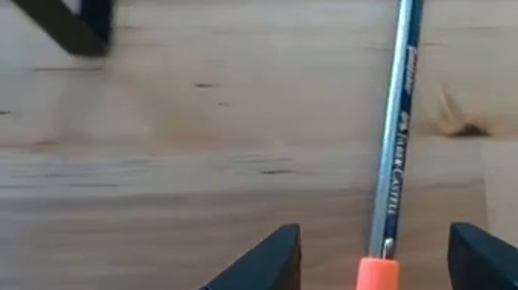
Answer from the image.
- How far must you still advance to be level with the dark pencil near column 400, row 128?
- About 40 mm along the axis.
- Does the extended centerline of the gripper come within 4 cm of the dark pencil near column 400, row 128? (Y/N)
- Y
